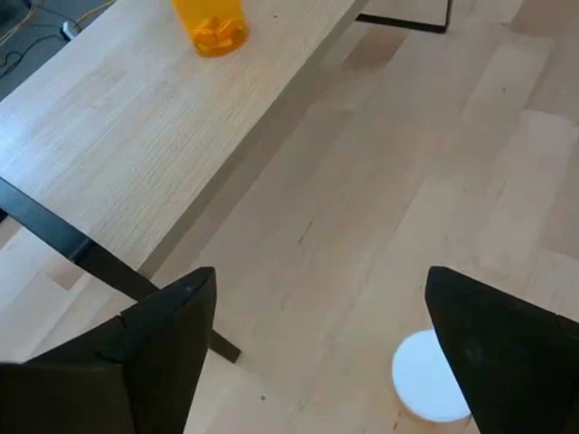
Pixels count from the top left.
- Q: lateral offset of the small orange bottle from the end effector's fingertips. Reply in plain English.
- The left-right offset of the small orange bottle with respect to the end effector is 51 millimetres left.
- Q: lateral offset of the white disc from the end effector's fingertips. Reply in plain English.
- The left-right offset of the white disc with respect to the end effector is 63 millimetres right.
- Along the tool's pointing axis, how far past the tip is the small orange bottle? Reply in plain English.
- The along-axis distance from the fingertips to the small orange bottle works out to 157 millimetres.
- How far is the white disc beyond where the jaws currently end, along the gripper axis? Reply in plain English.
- The gripper's remaining advance to be level with the white disc is 56 millimetres.
